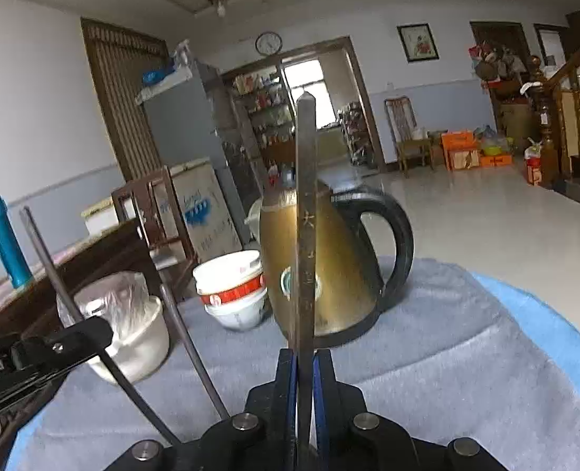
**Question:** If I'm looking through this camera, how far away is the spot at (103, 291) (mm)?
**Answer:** 444

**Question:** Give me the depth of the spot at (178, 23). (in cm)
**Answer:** 324.1

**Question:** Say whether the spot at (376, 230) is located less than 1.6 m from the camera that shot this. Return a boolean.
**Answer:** false

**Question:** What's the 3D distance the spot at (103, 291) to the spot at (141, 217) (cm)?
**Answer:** 123.1

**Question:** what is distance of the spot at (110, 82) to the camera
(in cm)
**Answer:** 229.2

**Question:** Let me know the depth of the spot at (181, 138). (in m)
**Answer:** 2.753

